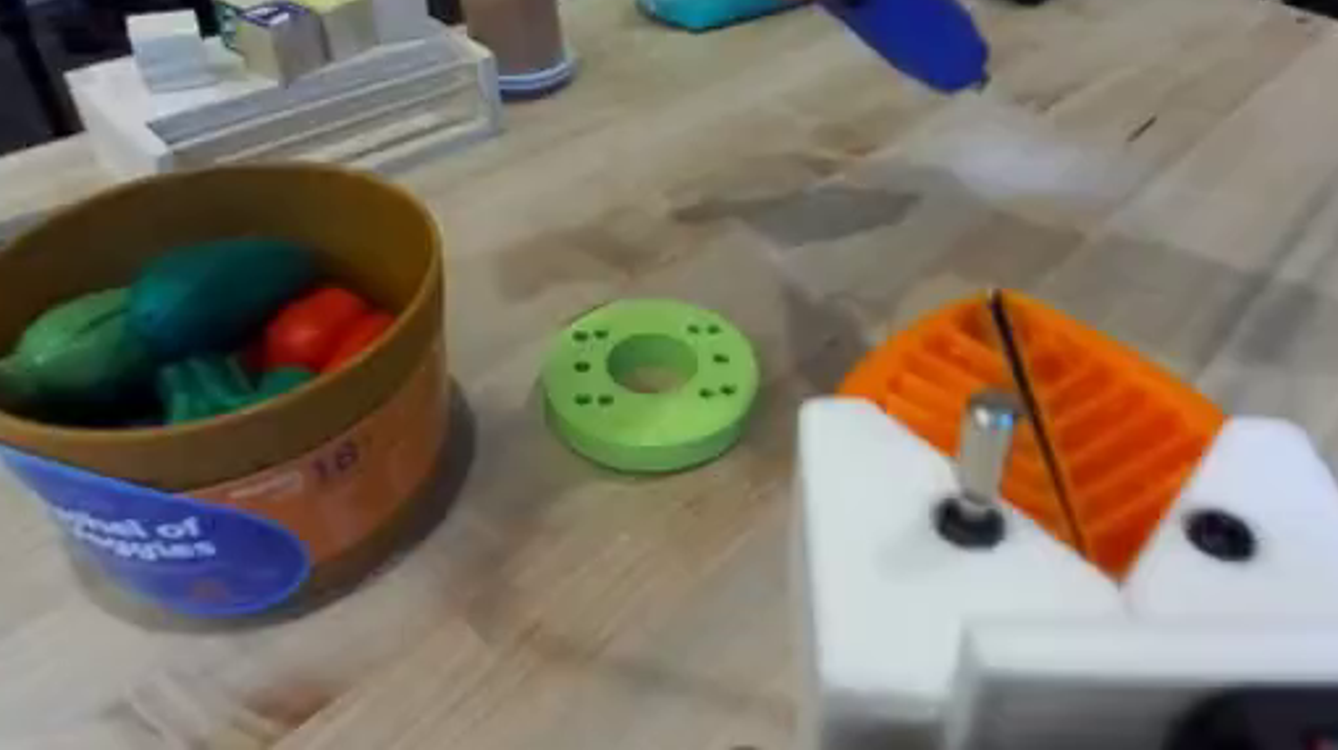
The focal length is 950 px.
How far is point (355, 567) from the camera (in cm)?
31.8
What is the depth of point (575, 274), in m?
0.469
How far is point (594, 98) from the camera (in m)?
0.617
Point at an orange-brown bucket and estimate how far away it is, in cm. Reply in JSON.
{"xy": [232, 512], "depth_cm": 26.9}
